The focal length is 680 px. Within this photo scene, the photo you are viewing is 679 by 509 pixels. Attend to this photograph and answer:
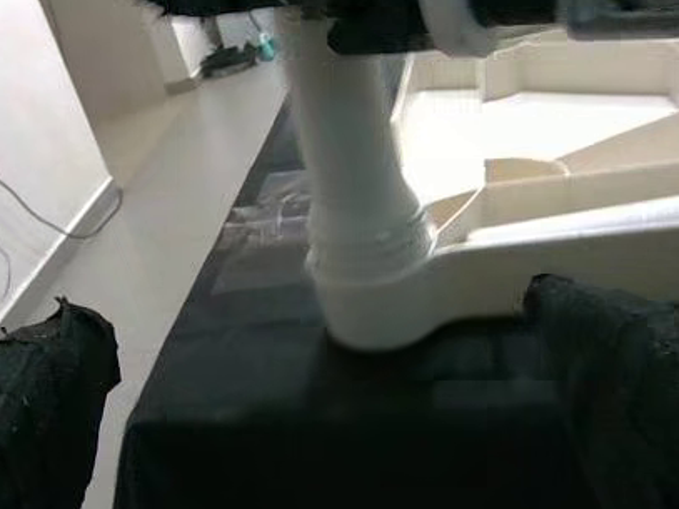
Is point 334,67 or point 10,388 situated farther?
point 334,67

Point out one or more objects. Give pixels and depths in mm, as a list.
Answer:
- socket (366, 297): 272 mm

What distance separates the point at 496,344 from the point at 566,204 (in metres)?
0.085

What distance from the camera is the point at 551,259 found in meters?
0.274

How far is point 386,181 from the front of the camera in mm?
262

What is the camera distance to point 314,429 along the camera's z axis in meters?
0.260

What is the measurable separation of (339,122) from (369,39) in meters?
0.056

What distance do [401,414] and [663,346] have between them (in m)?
0.183

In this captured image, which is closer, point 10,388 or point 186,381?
point 10,388

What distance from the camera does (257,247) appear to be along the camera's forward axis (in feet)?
1.258

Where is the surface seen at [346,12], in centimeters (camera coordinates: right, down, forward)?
(0.2, -6.6, 18.5)

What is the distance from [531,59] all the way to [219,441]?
35.2 centimetres

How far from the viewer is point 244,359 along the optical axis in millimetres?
294

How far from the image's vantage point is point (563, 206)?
0.318 metres

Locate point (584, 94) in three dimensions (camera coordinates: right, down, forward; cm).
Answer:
(16.5, -10.9, 47.5)

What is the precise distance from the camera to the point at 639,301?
91 mm

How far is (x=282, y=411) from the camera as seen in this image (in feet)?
0.867
